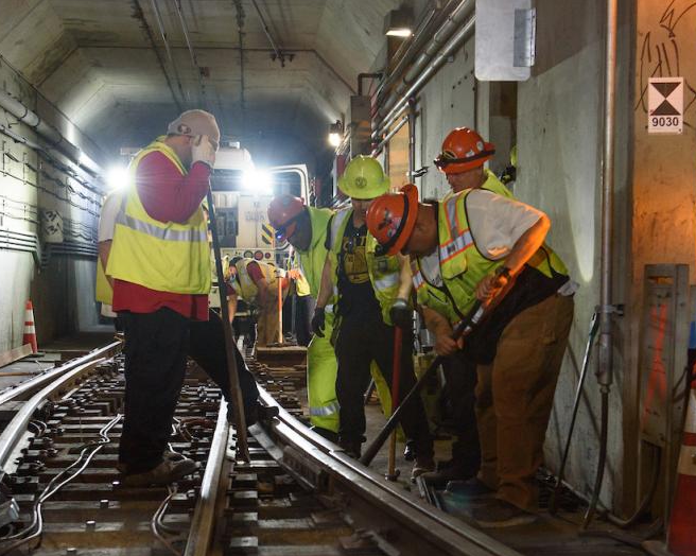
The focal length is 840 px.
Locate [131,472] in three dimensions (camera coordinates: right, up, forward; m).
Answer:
(-1.08, -0.97, 4.15)

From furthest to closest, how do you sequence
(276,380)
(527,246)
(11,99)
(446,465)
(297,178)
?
(297,178) > (11,99) > (276,380) > (446,465) > (527,246)

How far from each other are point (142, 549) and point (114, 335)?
15.3 meters

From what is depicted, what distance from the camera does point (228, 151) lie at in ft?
51.7

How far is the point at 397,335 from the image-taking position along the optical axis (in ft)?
17.1

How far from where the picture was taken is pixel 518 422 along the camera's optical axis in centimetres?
407

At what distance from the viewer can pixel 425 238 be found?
14.0ft

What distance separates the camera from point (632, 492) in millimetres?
4104

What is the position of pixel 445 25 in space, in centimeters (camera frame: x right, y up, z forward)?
(88, 228, 761)

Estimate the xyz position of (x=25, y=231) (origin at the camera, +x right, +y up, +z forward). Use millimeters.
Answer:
(-5717, 819, 14899)

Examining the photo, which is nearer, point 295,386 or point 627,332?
point 627,332

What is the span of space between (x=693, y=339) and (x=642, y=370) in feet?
1.17

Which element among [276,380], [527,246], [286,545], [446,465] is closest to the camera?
[286,545]

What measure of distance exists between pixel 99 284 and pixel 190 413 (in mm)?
2343

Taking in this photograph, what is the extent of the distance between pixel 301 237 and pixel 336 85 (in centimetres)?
1068

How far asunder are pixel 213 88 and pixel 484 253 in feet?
53.3

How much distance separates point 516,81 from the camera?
6094 mm

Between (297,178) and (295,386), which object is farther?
(297,178)

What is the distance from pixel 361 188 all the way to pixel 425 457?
1786mm

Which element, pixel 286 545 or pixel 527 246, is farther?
pixel 527 246

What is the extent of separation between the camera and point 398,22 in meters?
9.95

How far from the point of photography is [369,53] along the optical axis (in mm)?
12632

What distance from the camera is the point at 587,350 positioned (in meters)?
4.41
